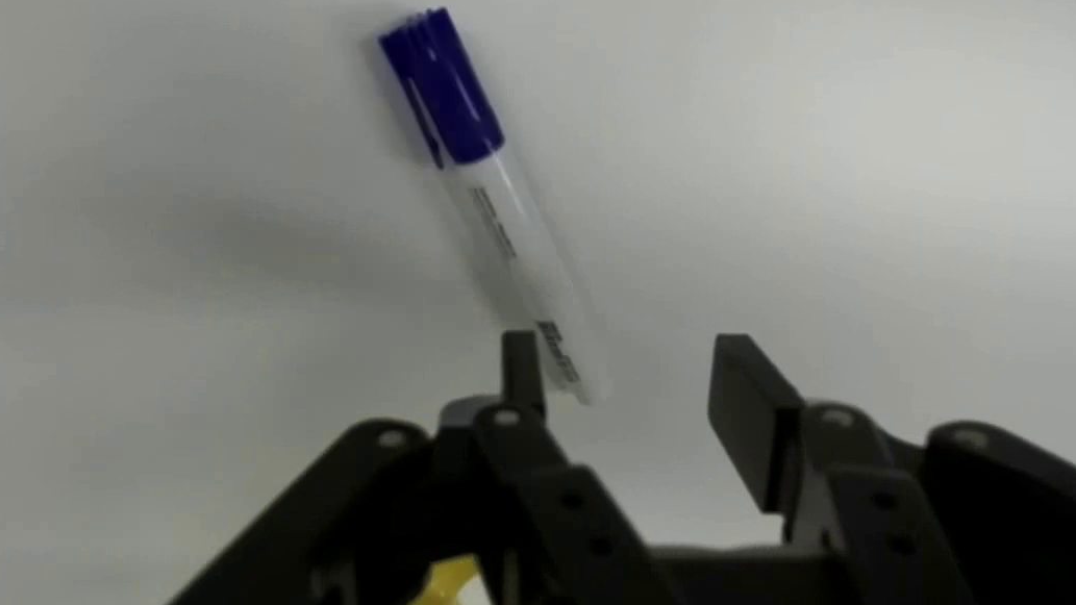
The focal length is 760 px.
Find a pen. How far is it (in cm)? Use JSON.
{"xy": [422, 47], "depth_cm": 19.4}
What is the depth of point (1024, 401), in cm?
33.5
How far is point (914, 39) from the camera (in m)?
0.250
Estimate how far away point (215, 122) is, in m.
0.196
